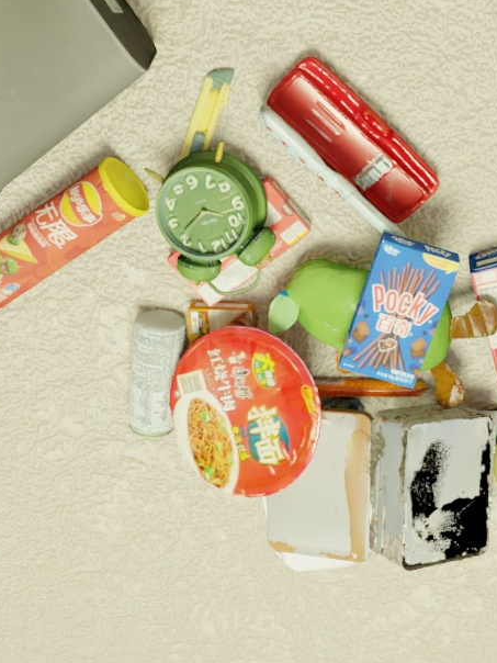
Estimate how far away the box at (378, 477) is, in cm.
117.3
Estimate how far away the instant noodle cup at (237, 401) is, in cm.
113.7
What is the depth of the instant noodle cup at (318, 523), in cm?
127.5
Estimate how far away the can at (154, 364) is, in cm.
118.2
